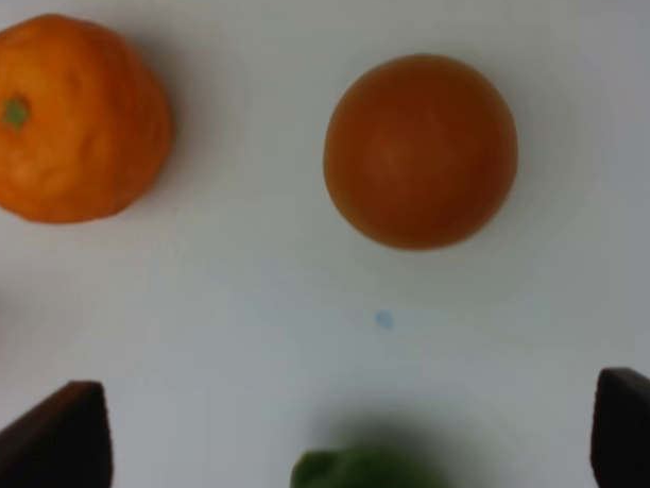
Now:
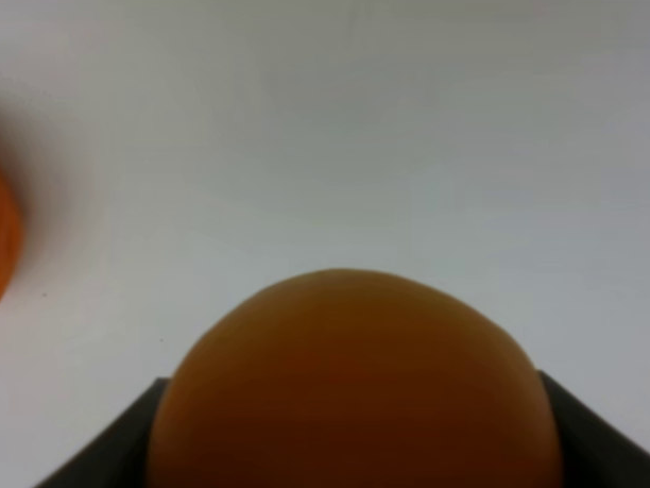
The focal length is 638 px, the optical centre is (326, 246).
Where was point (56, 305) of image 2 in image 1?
[179, 226]
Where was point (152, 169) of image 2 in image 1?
[281, 106]
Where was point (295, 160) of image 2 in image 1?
hidden
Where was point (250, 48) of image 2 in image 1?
[381, 0]
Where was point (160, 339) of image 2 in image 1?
[266, 272]
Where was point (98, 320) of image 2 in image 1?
[213, 245]
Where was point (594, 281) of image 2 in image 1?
out of view
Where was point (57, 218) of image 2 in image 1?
[194, 144]
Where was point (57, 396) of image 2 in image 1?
[166, 316]
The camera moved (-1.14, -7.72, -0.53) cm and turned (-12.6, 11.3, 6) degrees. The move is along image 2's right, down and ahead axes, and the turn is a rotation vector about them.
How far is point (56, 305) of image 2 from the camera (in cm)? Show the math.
In image 1: (179, 226)
Lens distortion: small
Corrected for the turn = (179, 226) rotated by (12.6, -11.3, -6) degrees = (22, 100)
Shift in y = 100 - 305 = -205 px
Pixels from centre = 100 - 246 = -146 px
Depth = (focal length · move down - pixels from centre · move ahead) / shift = (638 · (-7.72) - (-146) · (-0.53)) / (-205) = (-4925.36 - 77.38) / (-205) = -5002.74 / (-205) = 24.4 cm
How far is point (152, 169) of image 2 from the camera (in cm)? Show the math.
In image 1: (281, 106)
Lens distortion: small
Corrected for the turn = (281, 106) rotated by (12.6, -11.3, -6) degrees = (118, -47)
Shift in y = -47 - 169 = -216 px
Pixels from centre = -47 - 246 = -293 px
Depth = (focal length · move down - pixels from centre · move ahead) / shift = (638 · (-7.72) - (-293) · (-0.53)) / (-216) = (-4925.36 - 155.29) / (-216) = -5080.65 / (-216) = 23.5 cm
